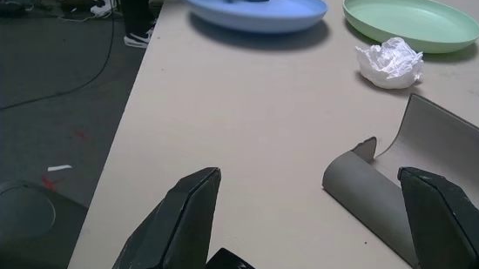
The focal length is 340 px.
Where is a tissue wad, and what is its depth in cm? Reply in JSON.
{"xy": [392, 65], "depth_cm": 33.9}
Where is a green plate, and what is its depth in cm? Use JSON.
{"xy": [434, 28], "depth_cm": 50.8}
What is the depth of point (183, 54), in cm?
36.1
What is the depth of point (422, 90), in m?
0.369
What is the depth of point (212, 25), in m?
0.426
